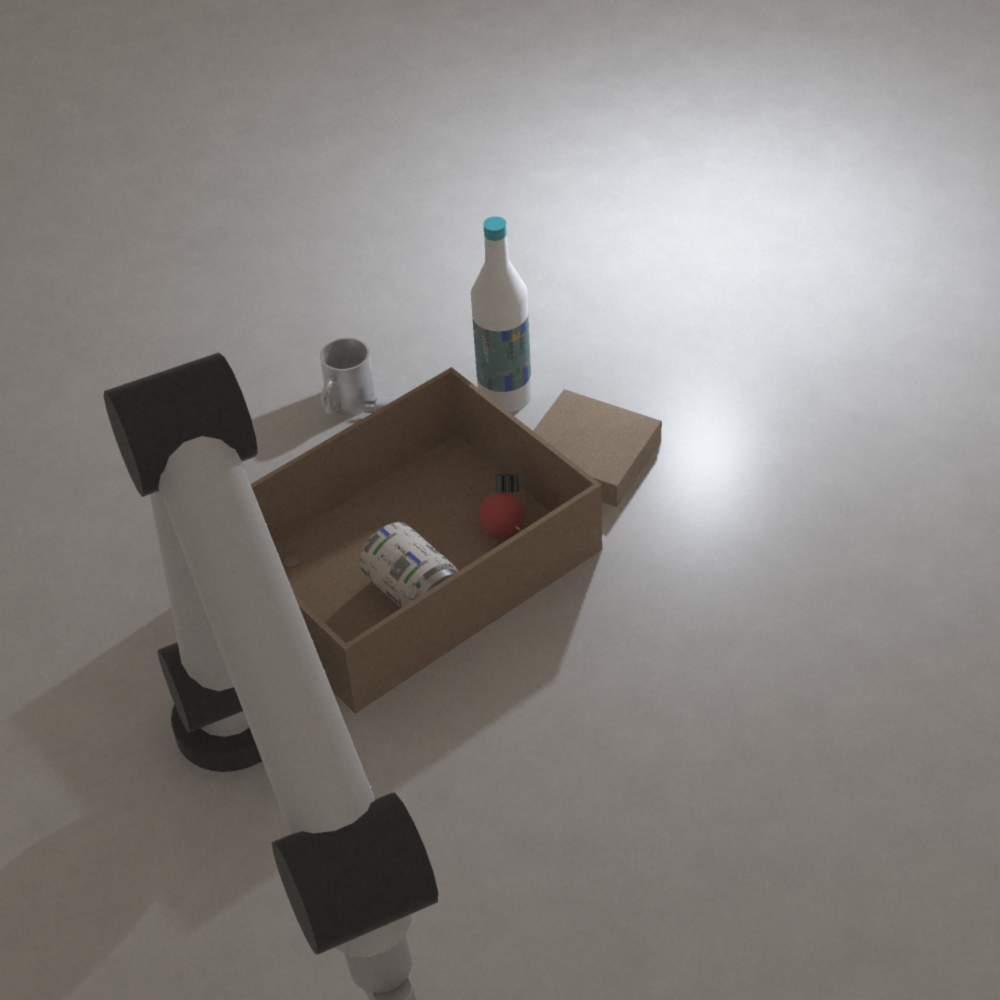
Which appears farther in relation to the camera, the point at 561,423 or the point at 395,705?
the point at 561,423

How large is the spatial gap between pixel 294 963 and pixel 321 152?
1.50m

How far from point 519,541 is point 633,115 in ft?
3.55

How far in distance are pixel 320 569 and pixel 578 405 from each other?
1.400 ft

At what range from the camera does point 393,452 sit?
2.54 meters

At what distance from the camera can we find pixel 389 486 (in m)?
2.54

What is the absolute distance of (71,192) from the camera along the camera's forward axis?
3.05 meters

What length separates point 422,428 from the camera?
2549 mm

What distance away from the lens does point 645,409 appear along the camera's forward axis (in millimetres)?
2628

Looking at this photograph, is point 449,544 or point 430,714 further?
point 449,544

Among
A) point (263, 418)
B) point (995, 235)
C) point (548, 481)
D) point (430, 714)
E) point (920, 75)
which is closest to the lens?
point (430, 714)

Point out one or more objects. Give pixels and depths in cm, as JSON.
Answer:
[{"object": "bottle", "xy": [501, 324], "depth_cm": 252.1}, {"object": "mug", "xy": [346, 376], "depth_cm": 259.5}]

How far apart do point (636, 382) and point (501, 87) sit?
2.546 feet

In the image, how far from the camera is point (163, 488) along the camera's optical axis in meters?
1.73

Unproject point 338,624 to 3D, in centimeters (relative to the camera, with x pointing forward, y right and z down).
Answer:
(237.5, -20.3, 15.6)

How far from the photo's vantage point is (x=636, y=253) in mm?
2871

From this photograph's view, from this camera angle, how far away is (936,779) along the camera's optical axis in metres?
2.17

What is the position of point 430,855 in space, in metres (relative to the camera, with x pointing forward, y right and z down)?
(2.133, -0.078, 0.401)
